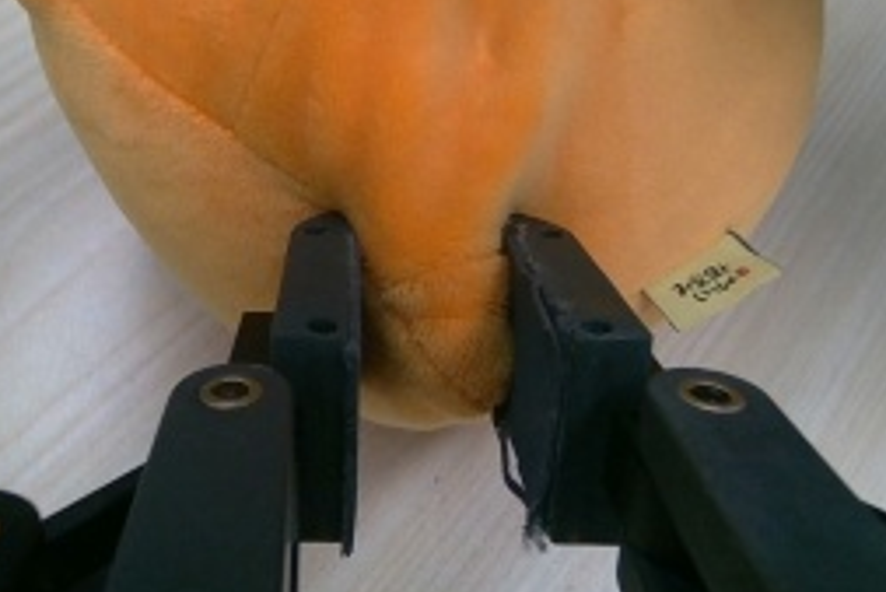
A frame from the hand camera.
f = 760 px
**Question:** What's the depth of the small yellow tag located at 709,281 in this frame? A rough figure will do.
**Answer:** That's 115mm.

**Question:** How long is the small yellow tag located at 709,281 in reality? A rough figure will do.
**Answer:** It's 17mm long.

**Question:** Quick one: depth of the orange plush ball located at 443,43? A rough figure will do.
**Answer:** 105mm.

